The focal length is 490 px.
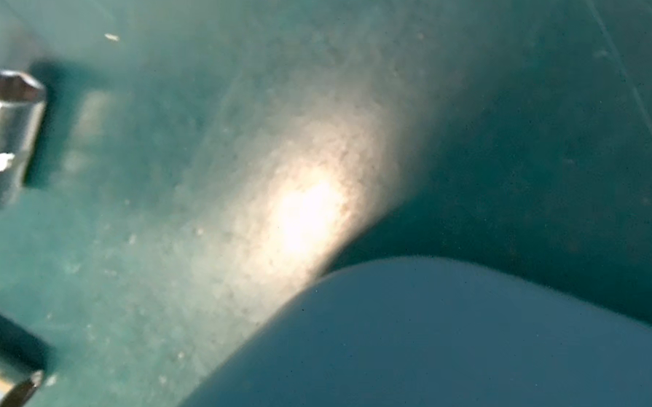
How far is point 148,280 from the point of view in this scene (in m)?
0.121

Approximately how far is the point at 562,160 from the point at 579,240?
15 mm

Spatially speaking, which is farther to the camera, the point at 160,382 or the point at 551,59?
the point at 160,382

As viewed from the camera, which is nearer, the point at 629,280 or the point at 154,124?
the point at 629,280

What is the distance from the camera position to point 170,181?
111 mm

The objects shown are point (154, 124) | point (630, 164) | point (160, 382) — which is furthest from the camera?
point (160, 382)

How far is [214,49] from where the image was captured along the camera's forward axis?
98 millimetres

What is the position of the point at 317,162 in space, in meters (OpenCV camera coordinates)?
(-0.001, -0.007, 0.097)

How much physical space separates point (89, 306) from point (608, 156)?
0.113 metres

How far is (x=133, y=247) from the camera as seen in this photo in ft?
0.392

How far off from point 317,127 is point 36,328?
83 mm

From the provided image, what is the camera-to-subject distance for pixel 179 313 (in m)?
0.121

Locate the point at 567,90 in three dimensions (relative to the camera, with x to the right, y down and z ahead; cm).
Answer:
(4.0, -1.7, 7.4)

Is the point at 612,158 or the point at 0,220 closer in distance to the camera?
the point at 612,158

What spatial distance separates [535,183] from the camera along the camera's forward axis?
3.20 inches

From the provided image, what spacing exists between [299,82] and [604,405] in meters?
0.069

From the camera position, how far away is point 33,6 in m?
0.109

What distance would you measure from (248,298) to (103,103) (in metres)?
0.045

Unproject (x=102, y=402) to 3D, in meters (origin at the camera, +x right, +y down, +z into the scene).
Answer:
(-0.047, 0.041, 0.137)

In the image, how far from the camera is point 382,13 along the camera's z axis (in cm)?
8.3

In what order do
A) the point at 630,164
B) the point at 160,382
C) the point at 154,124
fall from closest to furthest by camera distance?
the point at 630,164, the point at 154,124, the point at 160,382

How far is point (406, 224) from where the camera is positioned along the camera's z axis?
0.094 m
